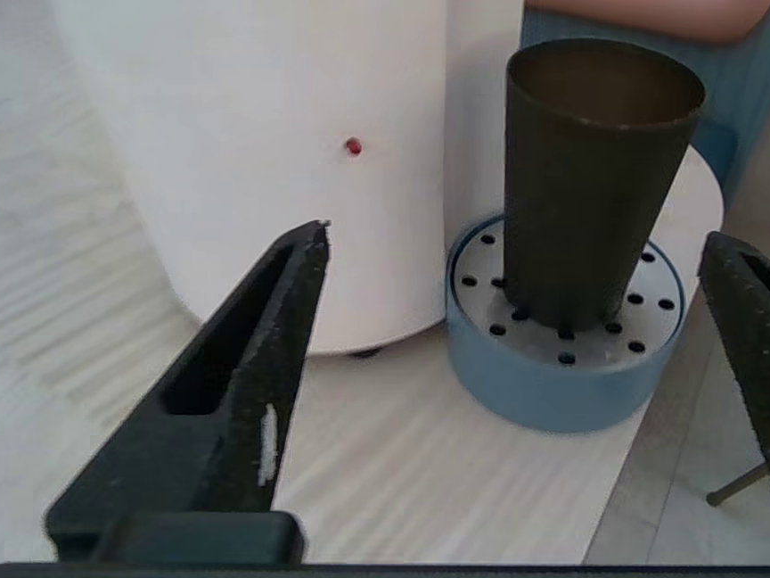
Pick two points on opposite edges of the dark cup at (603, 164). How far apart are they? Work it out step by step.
True size ~ 12.6 cm
Opposite edges: (599, 322), (607, 40)
Size in pixels = sqrt((607 - 599)**2 + (322 - 40)**2) = 282 px
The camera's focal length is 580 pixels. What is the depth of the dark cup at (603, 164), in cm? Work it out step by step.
Distance = focal length * true size / size in pixels = 580 * 12.6 / 282 = 25.9 cm
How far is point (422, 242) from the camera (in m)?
0.281
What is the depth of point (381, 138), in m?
0.232
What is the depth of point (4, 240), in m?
0.389
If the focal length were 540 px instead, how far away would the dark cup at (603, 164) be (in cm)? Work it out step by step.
Distance = focal length * true size / size in pixels = 540 * 12.6 / 282 = 24.1 cm
